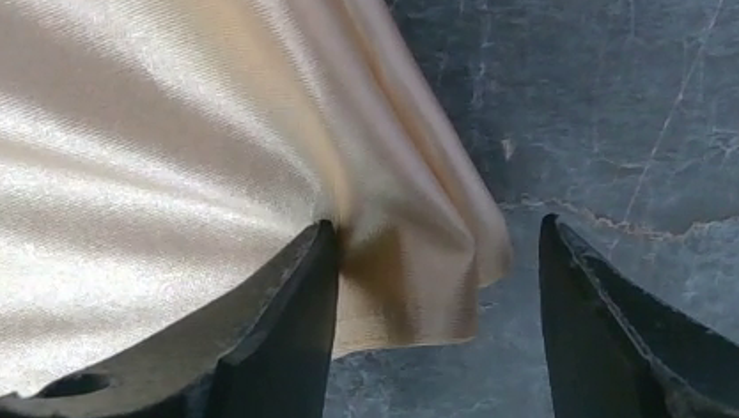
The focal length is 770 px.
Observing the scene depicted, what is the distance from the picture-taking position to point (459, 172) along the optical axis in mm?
153

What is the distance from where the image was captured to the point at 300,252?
0.13 m

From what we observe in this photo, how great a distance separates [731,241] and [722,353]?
0.336 feet

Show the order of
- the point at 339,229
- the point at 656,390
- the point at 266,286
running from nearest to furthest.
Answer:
the point at 656,390
the point at 266,286
the point at 339,229

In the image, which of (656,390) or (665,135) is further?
(665,135)

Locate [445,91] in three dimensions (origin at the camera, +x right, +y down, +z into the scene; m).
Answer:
(0.015, -0.023, 0.150)

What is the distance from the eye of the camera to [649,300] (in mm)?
100

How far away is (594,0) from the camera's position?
5.84 inches

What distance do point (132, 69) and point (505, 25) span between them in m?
0.07

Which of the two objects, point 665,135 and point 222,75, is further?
point 665,135

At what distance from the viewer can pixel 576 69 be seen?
0.15 metres

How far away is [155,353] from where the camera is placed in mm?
89

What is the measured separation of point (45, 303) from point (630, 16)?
128 mm

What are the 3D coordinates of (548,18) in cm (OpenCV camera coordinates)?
(3.6, -3.8, 14.8)

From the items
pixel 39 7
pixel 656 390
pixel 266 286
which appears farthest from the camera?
pixel 39 7

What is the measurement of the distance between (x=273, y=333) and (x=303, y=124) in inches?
2.30

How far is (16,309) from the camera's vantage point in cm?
15.2

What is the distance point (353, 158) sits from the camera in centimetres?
14.6

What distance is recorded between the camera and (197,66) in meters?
0.14

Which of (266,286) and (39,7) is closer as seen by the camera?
(266,286)

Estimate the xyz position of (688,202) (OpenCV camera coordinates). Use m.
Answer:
(0.073, -0.001, 0.169)

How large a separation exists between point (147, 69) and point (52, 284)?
1.79 inches

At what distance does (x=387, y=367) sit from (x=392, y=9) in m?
0.08
